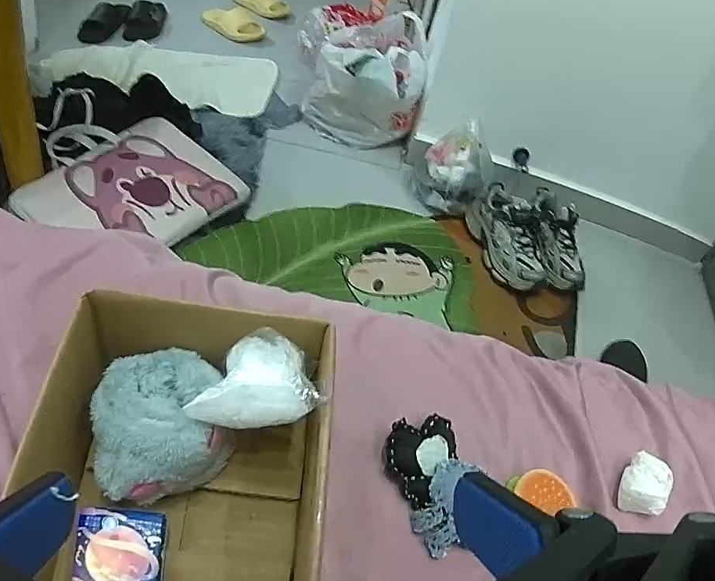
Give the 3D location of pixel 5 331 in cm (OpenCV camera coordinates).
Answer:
(-25.8, 2.6, 37.2)

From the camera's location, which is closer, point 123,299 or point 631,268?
point 123,299

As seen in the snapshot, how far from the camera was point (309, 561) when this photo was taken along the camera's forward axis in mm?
245

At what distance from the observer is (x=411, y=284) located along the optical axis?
1.127 meters

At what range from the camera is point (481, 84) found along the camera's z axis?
4.127ft

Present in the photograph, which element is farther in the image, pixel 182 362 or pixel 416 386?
pixel 416 386

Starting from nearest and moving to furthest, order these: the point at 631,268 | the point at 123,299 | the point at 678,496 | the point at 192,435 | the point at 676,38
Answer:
1. the point at 192,435
2. the point at 123,299
3. the point at 678,496
4. the point at 676,38
5. the point at 631,268

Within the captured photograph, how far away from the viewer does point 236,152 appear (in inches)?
49.68

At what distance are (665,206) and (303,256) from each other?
97.5 centimetres

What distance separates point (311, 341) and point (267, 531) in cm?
11.9

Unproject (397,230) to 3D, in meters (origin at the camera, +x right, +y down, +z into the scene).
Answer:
(0.085, -0.126, 1.217)

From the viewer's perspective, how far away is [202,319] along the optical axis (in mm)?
328

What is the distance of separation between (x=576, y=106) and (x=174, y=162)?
90.5cm

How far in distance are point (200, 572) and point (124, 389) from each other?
11.7cm

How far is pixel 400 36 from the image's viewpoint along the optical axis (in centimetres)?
132.2

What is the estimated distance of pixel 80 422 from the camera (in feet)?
1.044

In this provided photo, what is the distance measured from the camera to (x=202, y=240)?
41.57 inches

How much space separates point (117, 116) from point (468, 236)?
0.791 m

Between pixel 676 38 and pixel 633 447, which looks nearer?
pixel 633 447

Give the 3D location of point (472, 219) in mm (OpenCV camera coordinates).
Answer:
(253, -156, 1249)

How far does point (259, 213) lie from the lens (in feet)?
3.841

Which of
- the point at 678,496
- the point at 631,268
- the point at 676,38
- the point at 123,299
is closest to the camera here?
the point at 123,299

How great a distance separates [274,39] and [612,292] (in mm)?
1197
